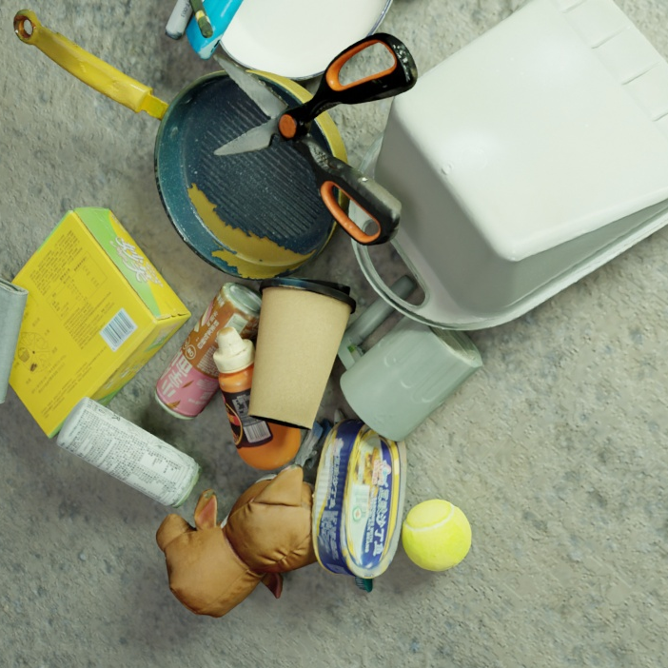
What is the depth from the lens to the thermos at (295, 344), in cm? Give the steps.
Edge pixels: (310, 279), (294, 427)
True size parallel to the image plane: about 13.7 cm
Size in the image = sqrt((310 - 294)^2 + (427 - 279)^2) = 149 px
Focal length: about 870 px
Depth = focal length * true size / size in the image = 870 * 13.7 / 149 = 80.0 cm
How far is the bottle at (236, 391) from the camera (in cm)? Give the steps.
Edge pixels: (217, 334), (289, 463)
True size parallel to the image plane: about 14.5 cm
Size in the image = sqrt((289 - 217)^2 + (463 - 334)^2) = 148 px
Depth = focal length * true size / size in the image = 870 * 14.5 / 148 = 85.2 cm
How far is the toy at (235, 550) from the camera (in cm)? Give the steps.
Edge pixels: (156, 543), (312, 499)
True size parallel to the image plane: about 16.3 cm
Size in the image = sqrt((312 - 156)^2 + (543 - 499)^2) = 162 px
Depth = focal length * true size / size in the image = 870 * 16.3 / 162 = 87.5 cm
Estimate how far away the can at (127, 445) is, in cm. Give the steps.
Edge pixels: (66, 417), (192, 489)
True size parallel to the image plane: about 15.2 cm
Size in the image = sqrt((192 - 66)^2 + (489 - 417)^2) = 145 px
Depth = focal length * true size / size in the image = 870 * 15.2 / 145 = 91.2 cm
